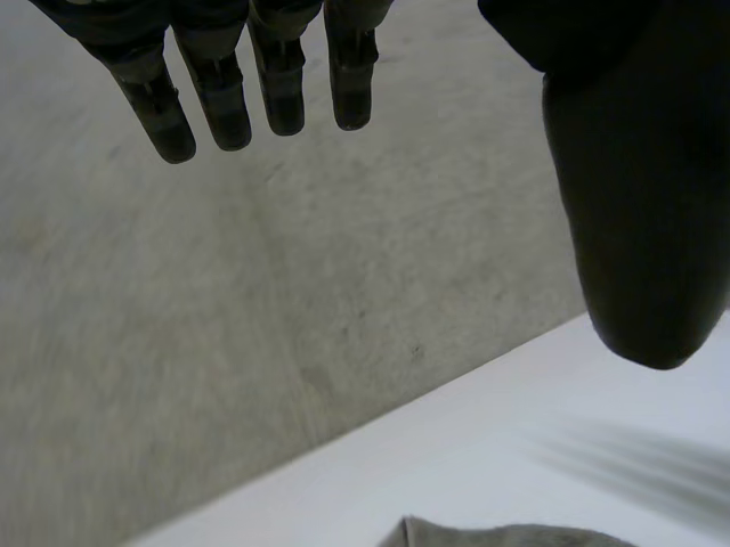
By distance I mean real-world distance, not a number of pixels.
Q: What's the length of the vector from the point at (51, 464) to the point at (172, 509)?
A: Straight line: 15.8 centimeters.
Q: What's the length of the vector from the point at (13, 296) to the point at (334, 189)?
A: Straight line: 44.4 centimeters.
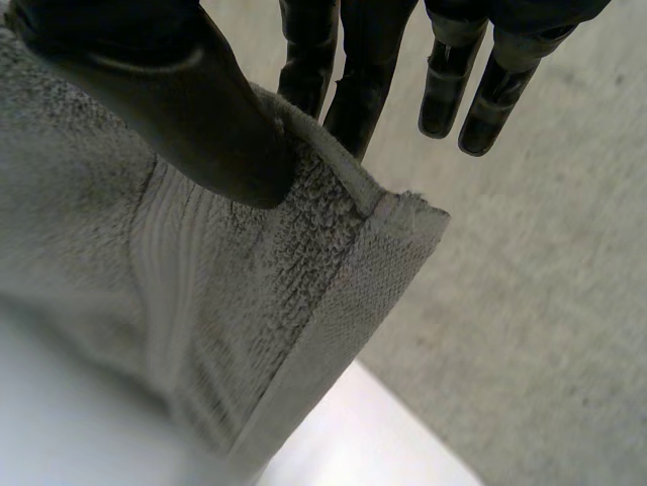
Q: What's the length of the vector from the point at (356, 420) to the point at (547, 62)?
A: Straight line: 61.4 centimeters.
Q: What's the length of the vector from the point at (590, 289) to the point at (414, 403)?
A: Straight line: 33.2 centimeters.
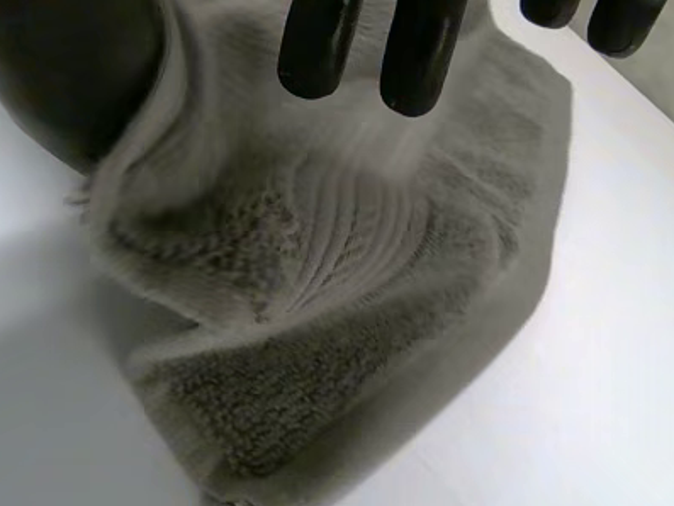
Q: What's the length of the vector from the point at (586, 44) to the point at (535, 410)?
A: Straight line: 38.3 centimeters.
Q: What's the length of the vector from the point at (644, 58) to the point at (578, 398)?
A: Straight line: 36.7 centimeters.
